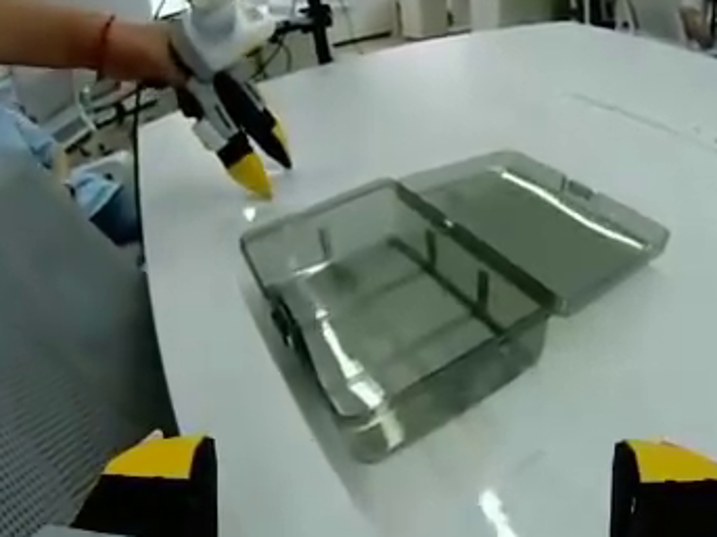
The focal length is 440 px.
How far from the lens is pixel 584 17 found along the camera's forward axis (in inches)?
120.69

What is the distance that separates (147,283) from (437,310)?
24.7cm

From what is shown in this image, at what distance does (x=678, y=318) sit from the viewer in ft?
0.720

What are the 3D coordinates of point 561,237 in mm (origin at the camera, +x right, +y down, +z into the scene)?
(131, -20, 266)

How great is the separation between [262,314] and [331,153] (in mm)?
247

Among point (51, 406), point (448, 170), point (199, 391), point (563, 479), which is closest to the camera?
point (563, 479)

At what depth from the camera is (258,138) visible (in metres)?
0.440

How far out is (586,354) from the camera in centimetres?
22.0

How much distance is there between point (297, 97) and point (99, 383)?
575 millimetres

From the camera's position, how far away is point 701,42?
1.470 meters

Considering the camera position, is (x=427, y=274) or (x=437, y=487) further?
(x=427, y=274)

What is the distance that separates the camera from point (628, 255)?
9.36 inches

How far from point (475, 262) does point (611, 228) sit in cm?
10.8

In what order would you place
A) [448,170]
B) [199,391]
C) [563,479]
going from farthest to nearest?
[448,170]
[199,391]
[563,479]

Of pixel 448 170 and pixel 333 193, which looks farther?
pixel 333 193

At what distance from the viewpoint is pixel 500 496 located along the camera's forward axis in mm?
171

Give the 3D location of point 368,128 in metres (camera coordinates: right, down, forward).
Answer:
(0.010, -0.171, 0.524)

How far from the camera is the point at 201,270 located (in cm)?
34.6

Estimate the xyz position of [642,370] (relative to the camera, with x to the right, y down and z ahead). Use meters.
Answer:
(0.152, 0.058, 0.200)

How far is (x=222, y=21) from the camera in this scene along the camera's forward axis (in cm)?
30.6

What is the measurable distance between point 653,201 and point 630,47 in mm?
763

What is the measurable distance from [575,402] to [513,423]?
3.5 cm

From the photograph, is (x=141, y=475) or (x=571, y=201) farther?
(x=571, y=201)
